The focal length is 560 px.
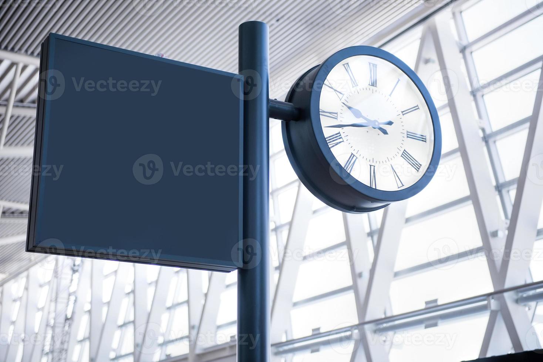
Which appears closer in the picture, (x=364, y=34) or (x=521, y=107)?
(x=521, y=107)

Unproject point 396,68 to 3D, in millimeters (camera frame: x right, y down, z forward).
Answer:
(473, -426, 2131)

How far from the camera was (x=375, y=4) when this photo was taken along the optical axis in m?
8.85

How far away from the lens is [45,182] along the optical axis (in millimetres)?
1480

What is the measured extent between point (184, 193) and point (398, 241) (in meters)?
7.61

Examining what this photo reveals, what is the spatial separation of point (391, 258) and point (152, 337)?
26.9 feet

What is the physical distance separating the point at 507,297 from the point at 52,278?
58.7 ft

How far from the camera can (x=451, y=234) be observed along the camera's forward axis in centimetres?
837

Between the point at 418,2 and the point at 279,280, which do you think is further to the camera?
the point at 279,280

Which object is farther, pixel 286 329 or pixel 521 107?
pixel 286 329

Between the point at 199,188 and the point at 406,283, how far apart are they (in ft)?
25.3

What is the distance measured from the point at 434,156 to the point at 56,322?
61.7 ft

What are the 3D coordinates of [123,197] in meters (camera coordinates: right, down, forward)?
(-0.41, 0.05, 1.58)

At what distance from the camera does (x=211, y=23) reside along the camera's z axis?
9.37 m

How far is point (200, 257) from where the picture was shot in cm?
160

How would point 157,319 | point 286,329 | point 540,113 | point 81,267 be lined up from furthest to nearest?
1. point 81,267
2. point 157,319
3. point 286,329
4. point 540,113

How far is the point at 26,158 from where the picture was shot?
14.3m

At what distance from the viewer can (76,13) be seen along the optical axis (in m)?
9.25

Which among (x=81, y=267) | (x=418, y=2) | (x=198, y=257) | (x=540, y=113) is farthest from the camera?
(x=81, y=267)

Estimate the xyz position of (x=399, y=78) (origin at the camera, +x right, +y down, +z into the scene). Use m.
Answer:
(0.48, -0.38, 2.11)

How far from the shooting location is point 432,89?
8.98m

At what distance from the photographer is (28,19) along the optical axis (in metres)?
9.56

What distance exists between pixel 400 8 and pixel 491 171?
296cm
